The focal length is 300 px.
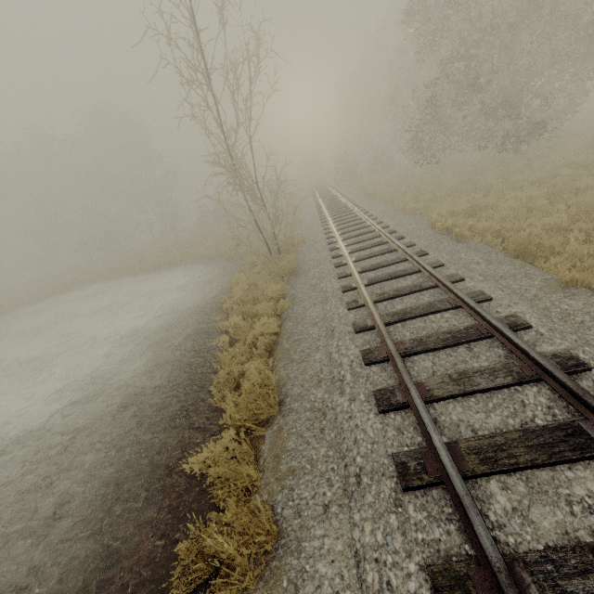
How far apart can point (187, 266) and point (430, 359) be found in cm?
1927

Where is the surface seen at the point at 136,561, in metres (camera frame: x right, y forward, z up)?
(-2.05, 3.81, -3.39)

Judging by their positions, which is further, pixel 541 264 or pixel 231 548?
pixel 541 264

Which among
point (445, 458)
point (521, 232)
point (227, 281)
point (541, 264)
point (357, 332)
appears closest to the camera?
point (445, 458)

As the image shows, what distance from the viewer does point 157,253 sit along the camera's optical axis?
1159 inches

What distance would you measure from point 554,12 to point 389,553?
820 inches

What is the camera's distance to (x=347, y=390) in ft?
14.5

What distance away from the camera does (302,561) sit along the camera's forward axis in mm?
2770

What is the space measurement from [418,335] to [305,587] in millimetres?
3654

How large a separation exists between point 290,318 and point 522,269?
203 inches

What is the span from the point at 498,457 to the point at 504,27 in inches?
724

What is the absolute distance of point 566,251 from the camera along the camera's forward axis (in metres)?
6.45

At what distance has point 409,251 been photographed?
7.96m

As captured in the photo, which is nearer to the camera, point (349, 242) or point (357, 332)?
point (357, 332)

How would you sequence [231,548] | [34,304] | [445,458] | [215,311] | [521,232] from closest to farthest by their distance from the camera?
1. [231,548]
2. [445,458]
3. [521,232]
4. [215,311]
5. [34,304]

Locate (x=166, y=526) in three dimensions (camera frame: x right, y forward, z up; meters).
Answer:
(-1.80, 4.10, -3.17)

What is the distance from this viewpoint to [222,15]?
329 inches

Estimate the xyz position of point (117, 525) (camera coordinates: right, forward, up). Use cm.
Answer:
(-263, 435, -335)

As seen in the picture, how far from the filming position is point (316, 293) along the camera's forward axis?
8289mm

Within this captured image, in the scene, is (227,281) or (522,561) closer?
(522,561)

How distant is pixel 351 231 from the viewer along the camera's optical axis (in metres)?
12.8
